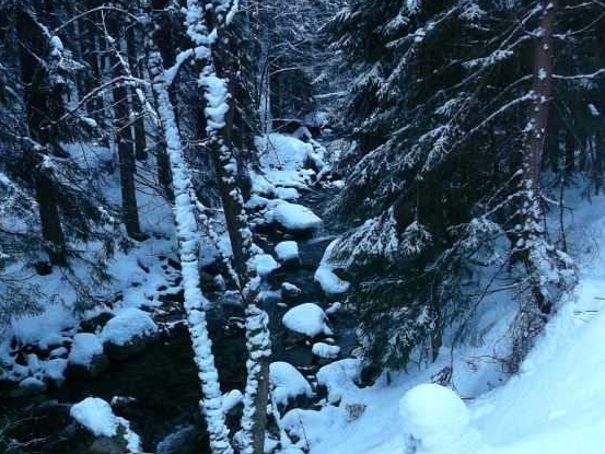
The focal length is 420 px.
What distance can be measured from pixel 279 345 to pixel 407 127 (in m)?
7.58

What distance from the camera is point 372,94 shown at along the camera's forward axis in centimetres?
898

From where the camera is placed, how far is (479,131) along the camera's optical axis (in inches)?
255

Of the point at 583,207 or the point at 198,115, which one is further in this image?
the point at 583,207

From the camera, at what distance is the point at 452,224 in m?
7.65

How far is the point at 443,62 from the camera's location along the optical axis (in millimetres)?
7664

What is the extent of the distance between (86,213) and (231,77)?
7.56 meters

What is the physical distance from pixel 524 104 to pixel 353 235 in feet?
11.6

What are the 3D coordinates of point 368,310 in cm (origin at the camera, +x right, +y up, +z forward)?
(138, -174, 875)

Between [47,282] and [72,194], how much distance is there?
305 cm

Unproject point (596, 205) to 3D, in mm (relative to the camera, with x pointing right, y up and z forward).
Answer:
(6659, 493, 9342)

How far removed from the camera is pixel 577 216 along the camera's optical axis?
9741 millimetres

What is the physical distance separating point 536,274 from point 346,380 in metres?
6.49

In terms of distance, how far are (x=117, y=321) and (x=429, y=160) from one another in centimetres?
955

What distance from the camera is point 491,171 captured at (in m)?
7.06

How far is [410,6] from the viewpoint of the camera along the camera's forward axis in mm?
7295

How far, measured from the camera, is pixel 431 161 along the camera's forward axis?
635cm

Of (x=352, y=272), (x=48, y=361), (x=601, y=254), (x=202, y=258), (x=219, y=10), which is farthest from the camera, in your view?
(x=202, y=258)

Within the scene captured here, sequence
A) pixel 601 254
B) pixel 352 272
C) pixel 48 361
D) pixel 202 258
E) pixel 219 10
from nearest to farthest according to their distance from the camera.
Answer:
pixel 219 10 → pixel 601 254 → pixel 352 272 → pixel 48 361 → pixel 202 258

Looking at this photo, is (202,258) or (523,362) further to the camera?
(202,258)

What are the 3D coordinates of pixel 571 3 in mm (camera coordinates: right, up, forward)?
(3764, 3115, 5875)

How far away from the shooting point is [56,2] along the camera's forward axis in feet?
33.7

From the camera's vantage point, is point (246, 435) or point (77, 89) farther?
point (77, 89)
